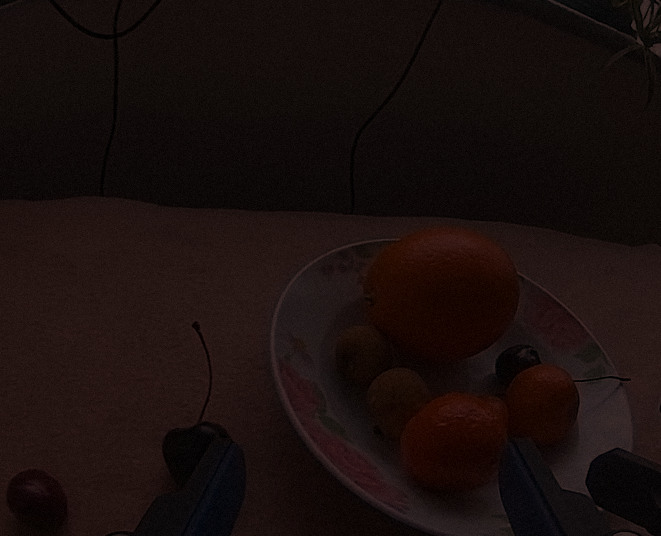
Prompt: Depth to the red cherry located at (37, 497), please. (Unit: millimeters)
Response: 137

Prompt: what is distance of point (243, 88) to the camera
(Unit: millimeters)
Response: 407

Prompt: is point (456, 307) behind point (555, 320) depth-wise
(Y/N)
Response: N

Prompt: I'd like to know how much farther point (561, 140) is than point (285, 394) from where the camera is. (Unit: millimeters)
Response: 334

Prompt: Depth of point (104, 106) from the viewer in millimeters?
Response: 386

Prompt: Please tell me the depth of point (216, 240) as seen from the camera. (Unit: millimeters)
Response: 295

